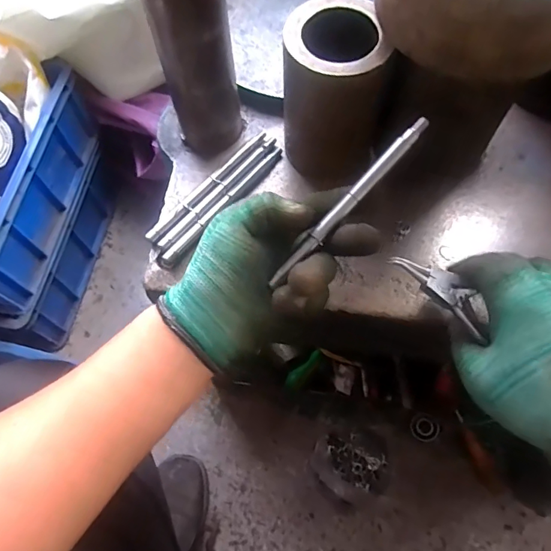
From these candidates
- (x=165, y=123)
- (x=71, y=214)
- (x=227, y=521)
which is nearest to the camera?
(x=165, y=123)

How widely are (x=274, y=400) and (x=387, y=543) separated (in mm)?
281

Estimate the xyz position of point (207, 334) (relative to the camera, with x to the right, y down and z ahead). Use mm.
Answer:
(-46, 40, 310)

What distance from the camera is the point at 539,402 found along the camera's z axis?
286 mm

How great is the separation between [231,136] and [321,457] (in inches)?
19.75

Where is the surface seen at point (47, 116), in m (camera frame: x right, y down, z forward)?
(-0.348, -0.242, 0.707)

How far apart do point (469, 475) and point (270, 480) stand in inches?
13.02

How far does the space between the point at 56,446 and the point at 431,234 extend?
35.5cm

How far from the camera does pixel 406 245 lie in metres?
0.435

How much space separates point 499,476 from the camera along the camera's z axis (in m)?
0.754

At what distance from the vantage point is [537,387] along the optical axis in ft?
0.941

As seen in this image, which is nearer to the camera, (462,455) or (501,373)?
(501,373)

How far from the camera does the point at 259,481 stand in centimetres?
76.0

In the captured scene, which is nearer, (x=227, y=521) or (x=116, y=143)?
(x=227, y=521)

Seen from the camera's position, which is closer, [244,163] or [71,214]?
[244,163]

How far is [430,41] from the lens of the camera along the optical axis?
1.004 ft

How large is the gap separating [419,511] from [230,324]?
2.019 feet

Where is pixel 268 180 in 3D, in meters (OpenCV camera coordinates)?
(-0.007, -0.096, 0.467)

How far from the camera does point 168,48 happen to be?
372mm

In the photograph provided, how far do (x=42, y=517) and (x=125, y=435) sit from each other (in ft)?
0.211

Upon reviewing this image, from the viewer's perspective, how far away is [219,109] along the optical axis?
44.4 cm

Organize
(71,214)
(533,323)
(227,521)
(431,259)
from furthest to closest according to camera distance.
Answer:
(71,214) > (227,521) > (431,259) > (533,323)

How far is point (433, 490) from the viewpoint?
29.81 inches
